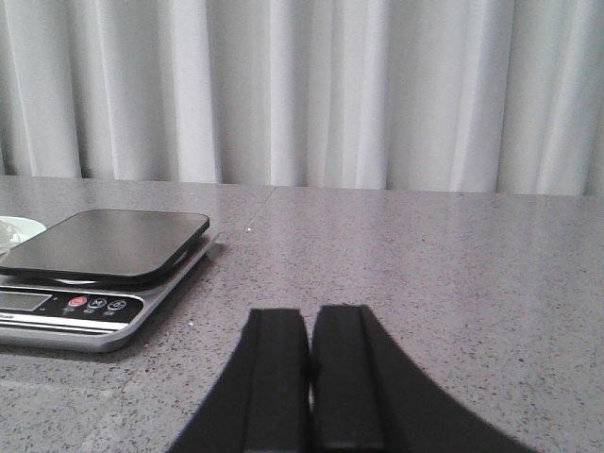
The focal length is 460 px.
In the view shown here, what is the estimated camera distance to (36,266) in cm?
35.8

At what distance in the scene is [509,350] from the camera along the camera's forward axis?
1.047 ft

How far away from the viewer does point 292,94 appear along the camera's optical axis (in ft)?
2.311

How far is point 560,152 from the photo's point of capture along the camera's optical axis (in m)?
0.679

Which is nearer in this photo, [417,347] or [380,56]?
[417,347]

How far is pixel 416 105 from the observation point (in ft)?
2.294

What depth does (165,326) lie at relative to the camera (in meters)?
0.343

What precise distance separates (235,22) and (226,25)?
1.5 cm

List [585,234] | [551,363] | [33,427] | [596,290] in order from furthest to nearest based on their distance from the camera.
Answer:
1. [585,234]
2. [596,290]
3. [551,363]
4. [33,427]

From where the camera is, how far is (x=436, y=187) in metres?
0.727

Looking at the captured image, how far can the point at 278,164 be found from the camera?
0.738 meters

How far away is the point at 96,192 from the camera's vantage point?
695mm

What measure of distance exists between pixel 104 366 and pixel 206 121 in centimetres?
49.1

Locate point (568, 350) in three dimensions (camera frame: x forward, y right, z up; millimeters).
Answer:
(319, 183, -92)

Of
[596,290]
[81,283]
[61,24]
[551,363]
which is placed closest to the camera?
[551,363]

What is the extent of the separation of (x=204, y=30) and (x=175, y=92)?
109 millimetres

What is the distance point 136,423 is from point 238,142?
0.558m

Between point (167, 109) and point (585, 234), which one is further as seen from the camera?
point (167, 109)

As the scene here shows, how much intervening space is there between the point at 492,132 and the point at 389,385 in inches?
27.02

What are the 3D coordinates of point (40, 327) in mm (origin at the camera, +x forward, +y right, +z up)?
(306, -169, -73)

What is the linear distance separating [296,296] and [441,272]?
0.474ft

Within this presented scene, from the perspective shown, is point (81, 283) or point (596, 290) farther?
point (596, 290)

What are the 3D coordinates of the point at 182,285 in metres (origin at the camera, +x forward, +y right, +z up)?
(0.406, -0.102, -0.061)
